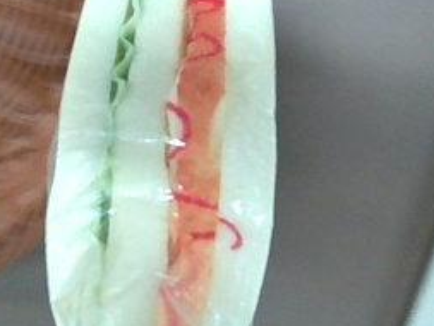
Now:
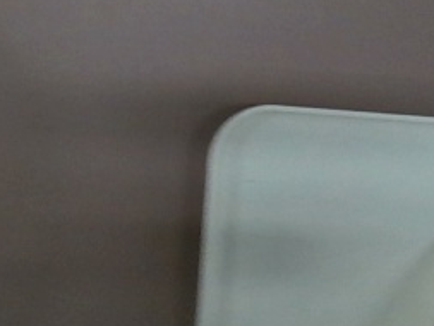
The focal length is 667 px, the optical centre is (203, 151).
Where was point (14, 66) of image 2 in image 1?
out of view
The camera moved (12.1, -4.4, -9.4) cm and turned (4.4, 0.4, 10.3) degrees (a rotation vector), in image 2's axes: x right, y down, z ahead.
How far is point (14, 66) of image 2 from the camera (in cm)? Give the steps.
Same point in image 1: out of view, so can't triangulate
Depth by eye ≈ 38.5 cm
